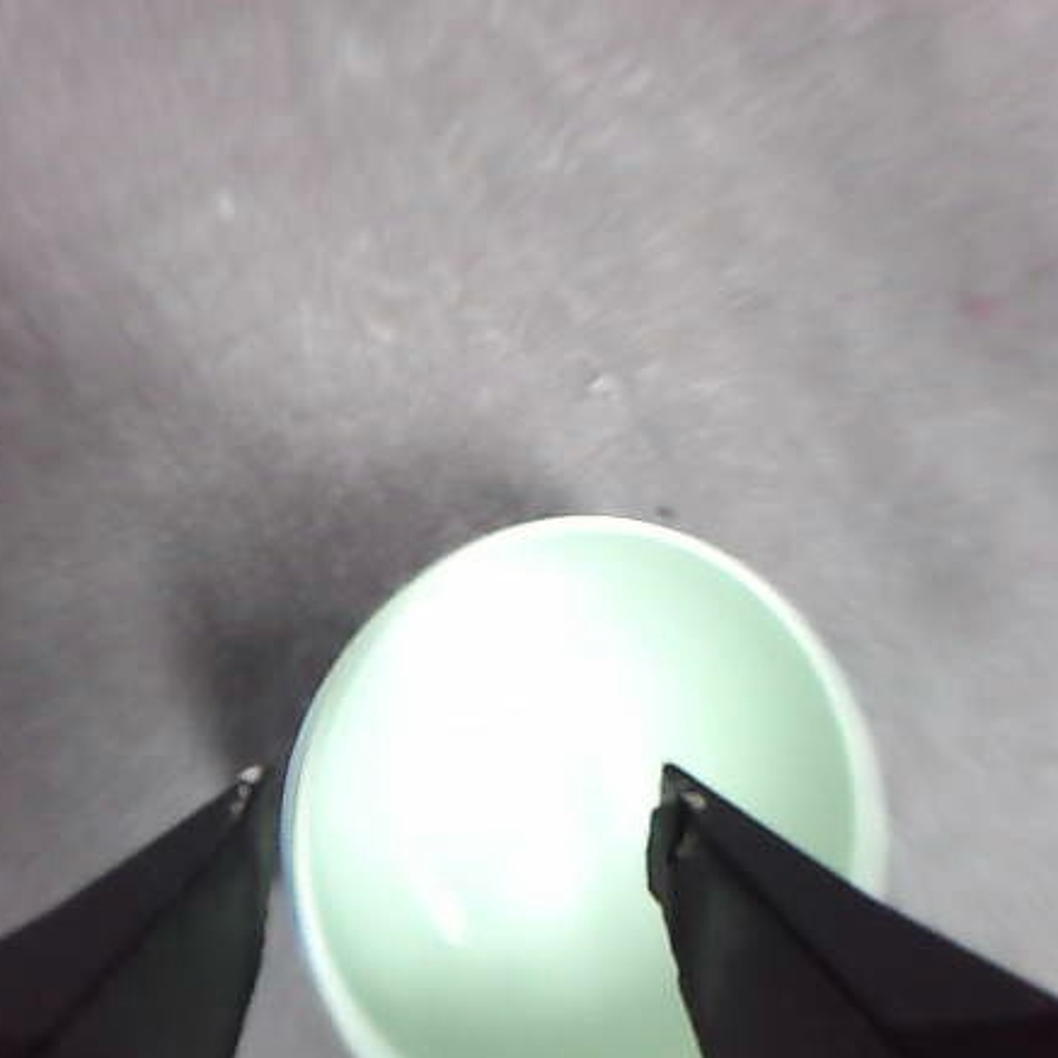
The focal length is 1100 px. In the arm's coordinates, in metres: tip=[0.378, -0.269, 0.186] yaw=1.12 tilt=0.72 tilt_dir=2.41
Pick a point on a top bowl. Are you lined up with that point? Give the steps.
Top bowl: pixel (487, 737)
Going straight down, the gripper lands at: (313, 894)
Error right in the image: about 0.044 m
Error up in the image: about 0.040 m
Image right, in the arm's axes = (cos(yaw), sin(yaw)) = (cos(1.12), sin(1.12)) = (0.436, 0.900)
Image up, in the arm's axes = (-sin(yaw), cos(yaw)) = (-0.900, 0.436)
Move = error right * image right + error up * image up = 0.044 * (0.436, 0.900) + 0.040 * (-0.900, 0.436) = (-0.017, 0.057) m
Target = tip + move = (0.378, -0.269) + (-0.017, 0.057) = (0.361, -0.212) m
Distance to move = sqrt((-0.017)^2 + 0.057^2) = 0.059 m
Lined up (within 0.02 m)? 0.059 >= 0.02, so no
